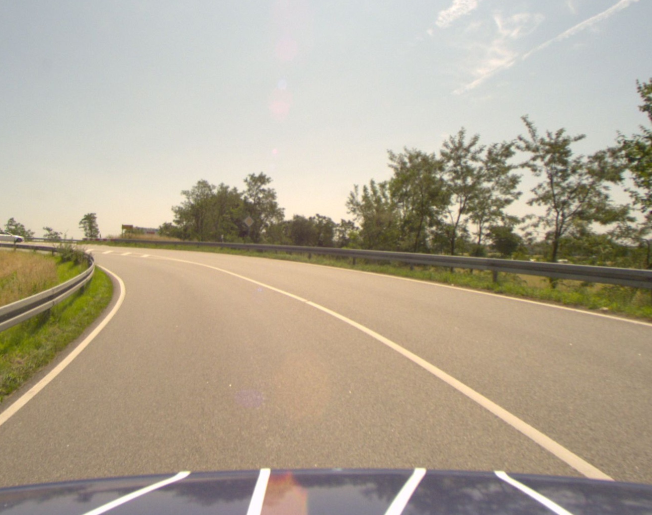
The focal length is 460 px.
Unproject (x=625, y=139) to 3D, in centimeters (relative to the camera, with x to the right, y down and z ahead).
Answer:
(696, -283, 1190)

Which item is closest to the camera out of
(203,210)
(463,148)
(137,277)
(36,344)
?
(36,344)

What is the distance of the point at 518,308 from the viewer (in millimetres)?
9719

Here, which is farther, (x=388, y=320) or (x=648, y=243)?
(x=648, y=243)

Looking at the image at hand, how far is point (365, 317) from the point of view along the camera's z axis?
29.0 ft

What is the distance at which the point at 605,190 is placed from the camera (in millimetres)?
19152

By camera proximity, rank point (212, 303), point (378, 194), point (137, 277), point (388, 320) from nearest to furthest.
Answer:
1. point (388, 320)
2. point (212, 303)
3. point (137, 277)
4. point (378, 194)

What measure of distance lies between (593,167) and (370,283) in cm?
1025

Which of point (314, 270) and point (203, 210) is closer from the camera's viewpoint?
point (314, 270)

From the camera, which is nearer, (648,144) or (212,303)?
(212,303)

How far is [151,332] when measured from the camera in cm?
780

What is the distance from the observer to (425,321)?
28.1 feet

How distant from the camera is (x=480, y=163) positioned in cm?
2007

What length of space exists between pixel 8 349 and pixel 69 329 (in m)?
1.76

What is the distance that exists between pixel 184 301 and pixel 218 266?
10060mm

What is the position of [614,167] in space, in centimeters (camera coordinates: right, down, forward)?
(1058, -340, 1876)

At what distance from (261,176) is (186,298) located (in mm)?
30029

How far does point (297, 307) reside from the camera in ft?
33.2

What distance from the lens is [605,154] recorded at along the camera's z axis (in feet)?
61.2

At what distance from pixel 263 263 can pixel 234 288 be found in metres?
9.41

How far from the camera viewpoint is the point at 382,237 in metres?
28.0

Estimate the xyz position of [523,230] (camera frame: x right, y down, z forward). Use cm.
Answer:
(746, -109, 1902)

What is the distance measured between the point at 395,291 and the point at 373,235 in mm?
18740
